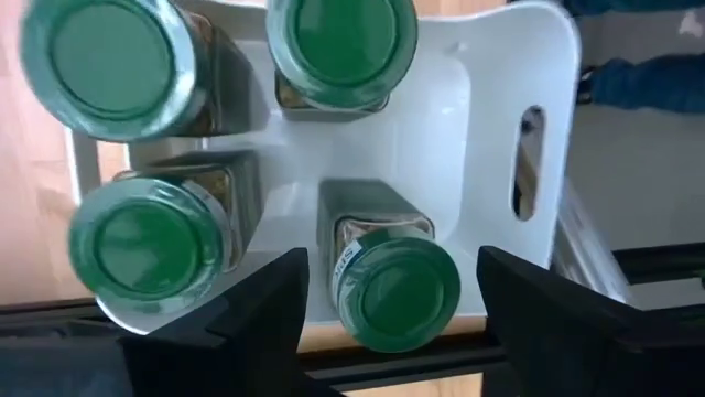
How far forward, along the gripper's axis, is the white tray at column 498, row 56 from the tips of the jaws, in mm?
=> The white tray at column 498, row 56: 98 mm.
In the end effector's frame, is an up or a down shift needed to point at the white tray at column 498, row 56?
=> It's up in the gripper's frame.
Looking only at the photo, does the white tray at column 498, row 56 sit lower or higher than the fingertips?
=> In the photo, the white tray at column 498, row 56 appears higher than the fingertips.
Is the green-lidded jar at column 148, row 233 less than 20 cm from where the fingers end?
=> Yes.
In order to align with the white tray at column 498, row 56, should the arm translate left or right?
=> That's right.
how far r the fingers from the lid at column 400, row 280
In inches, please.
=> Around 0.3 in to the lid at column 400, row 280.
